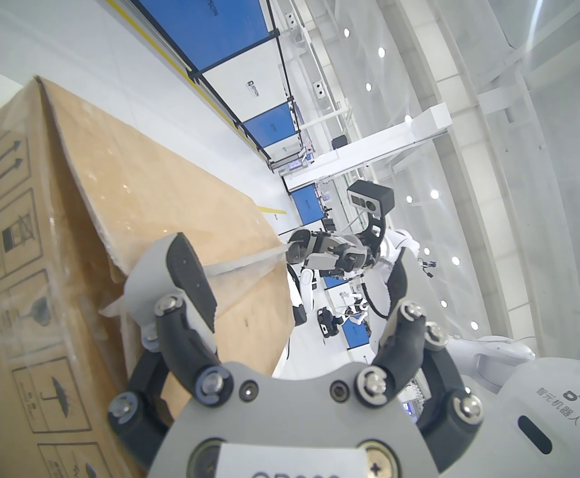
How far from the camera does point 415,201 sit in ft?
19.955

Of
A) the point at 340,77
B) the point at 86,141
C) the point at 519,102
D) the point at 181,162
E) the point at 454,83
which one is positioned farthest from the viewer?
the point at 340,77

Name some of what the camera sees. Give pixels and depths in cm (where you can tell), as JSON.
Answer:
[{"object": "tape", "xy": [244, 264]}, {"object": "box", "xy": [136, 190], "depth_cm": 12.2}]

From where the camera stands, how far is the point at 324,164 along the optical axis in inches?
215.29

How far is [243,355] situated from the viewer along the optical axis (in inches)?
7.26

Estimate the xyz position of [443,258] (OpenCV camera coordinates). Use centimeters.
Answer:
(397.8, 51.2, 565.8)

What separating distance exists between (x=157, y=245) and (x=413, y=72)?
651.3 centimetres

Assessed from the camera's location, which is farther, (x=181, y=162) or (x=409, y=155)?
(x=409, y=155)

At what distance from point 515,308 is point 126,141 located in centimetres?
672.3

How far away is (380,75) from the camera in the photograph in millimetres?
5086

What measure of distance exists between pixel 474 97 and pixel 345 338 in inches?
230.90

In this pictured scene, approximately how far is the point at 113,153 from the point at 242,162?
3.325 meters

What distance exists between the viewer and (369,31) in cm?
474.7

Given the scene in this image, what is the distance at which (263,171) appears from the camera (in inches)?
167.08

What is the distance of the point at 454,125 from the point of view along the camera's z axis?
167.82 inches

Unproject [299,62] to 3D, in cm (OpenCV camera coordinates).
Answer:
(12.2, -420.3, 495.6)

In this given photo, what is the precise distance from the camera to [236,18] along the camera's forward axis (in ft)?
6.160

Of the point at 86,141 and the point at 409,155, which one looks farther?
the point at 409,155
